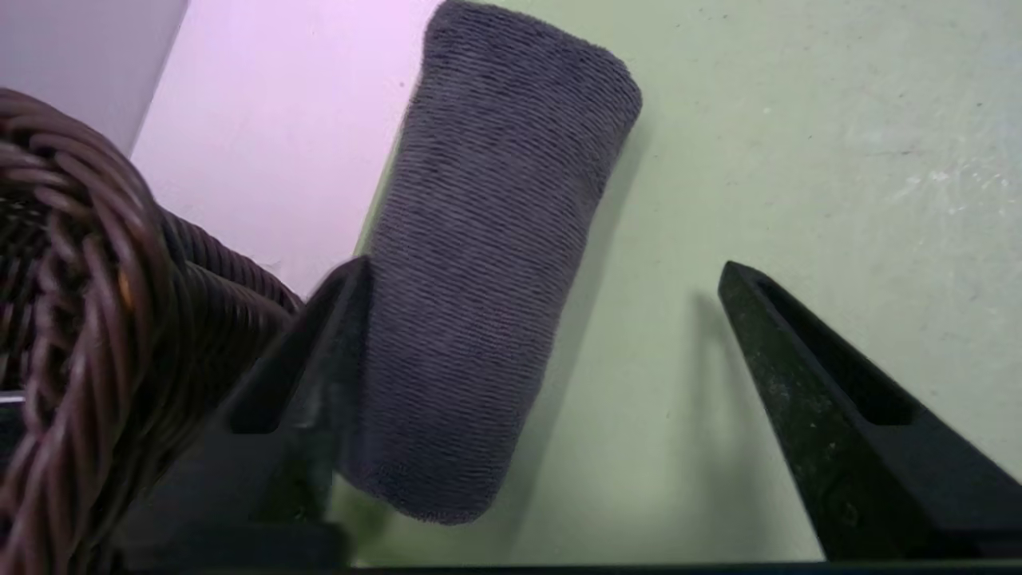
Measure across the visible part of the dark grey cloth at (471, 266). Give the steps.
True size ≈ 5.1 cm
Edges: (372, 231), (565, 300)
Size in pixels = √((565 - 372)² + (300 - 231)²) = 205 px
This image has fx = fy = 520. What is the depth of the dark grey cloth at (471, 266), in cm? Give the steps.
Distance from the camera = focal length × true size / size in pixels = 520 × 5.1 / 205 = 12.9 cm
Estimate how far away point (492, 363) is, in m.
0.119
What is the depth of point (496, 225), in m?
0.118
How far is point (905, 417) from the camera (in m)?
0.078
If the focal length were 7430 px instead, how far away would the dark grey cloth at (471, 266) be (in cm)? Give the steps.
Distance from the camera = focal length × true size / size in pixels = 7430 × 5.1 / 205 = 184.8 cm
